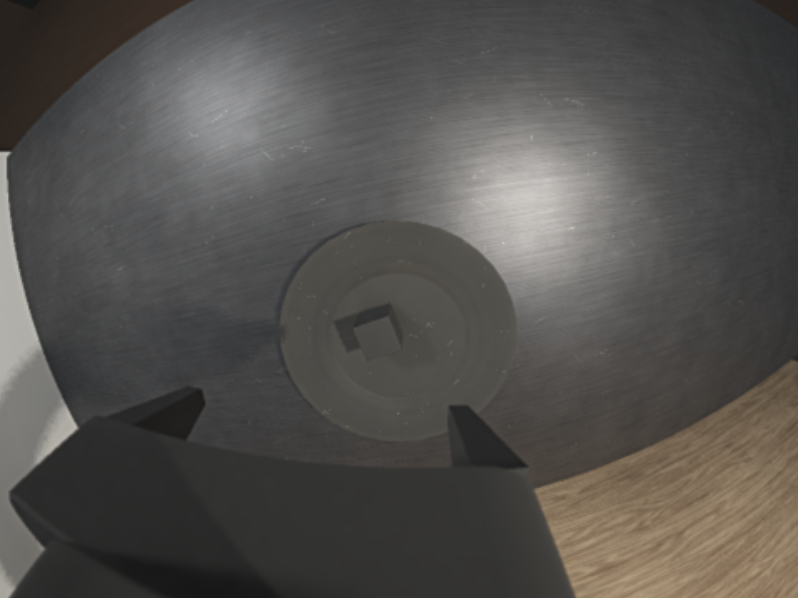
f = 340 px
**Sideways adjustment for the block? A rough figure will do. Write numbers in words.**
right: one centimetre

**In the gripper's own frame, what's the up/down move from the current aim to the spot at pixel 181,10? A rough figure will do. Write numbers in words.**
up: thirty-three centimetres

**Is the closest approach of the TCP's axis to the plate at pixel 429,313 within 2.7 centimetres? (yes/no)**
no

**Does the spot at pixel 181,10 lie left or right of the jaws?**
left

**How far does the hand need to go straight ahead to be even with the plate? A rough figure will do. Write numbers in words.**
twenty centimetres

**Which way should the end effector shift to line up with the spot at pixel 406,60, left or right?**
right

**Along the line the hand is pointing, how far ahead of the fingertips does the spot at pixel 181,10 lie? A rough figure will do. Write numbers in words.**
twenty-one centimetres

